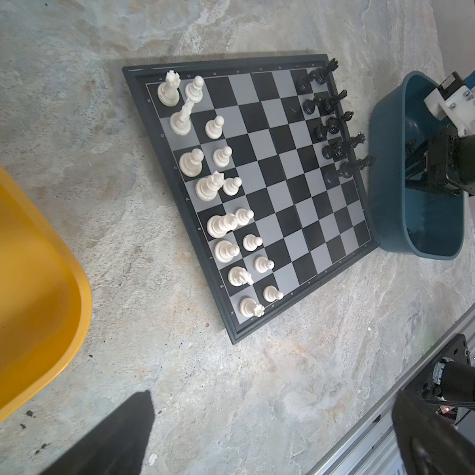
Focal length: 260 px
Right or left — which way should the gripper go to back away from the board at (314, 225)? left
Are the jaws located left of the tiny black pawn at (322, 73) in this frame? yes
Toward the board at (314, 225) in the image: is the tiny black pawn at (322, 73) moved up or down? down
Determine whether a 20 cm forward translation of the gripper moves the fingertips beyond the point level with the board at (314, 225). no
